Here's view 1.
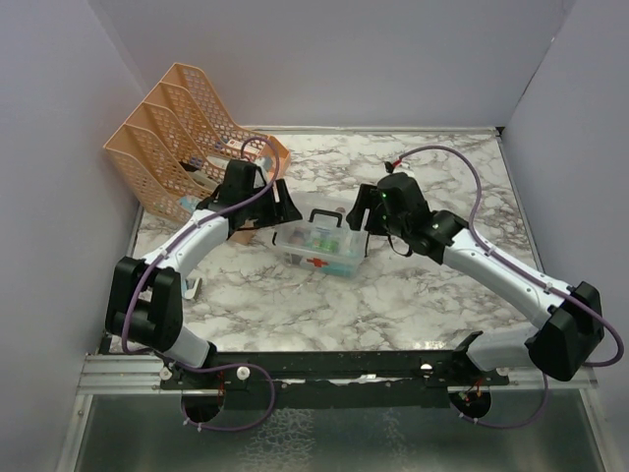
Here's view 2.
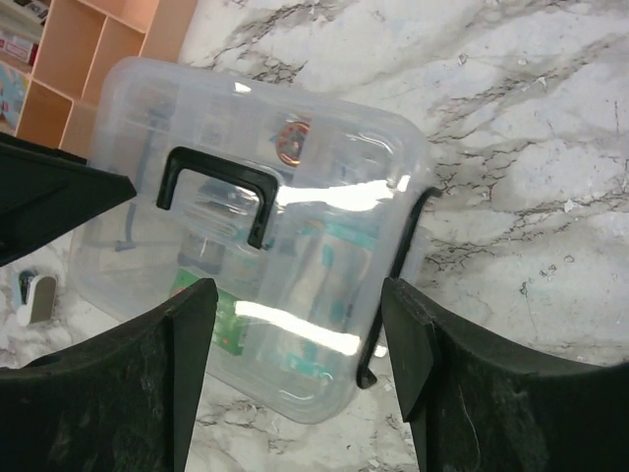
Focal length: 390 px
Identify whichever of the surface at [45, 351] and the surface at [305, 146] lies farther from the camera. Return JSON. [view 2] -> {"estimate": "surface at [45, 351]"}
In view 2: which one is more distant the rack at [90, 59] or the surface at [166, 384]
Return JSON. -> {"estimate": "rack at [90, 59]"}
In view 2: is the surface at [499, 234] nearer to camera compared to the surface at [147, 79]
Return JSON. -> {"estimate": false}
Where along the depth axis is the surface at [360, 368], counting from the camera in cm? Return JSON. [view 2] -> {"estimate_cm": 19.9}
